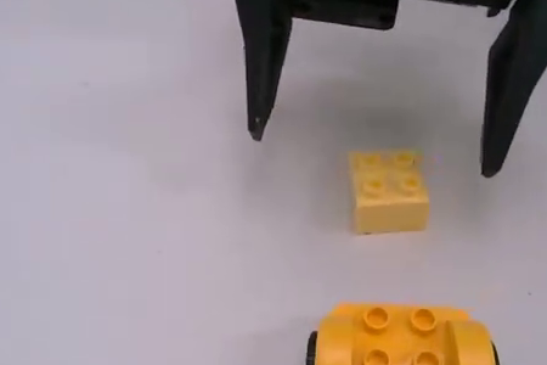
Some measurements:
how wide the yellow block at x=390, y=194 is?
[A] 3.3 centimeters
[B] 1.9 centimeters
[A]

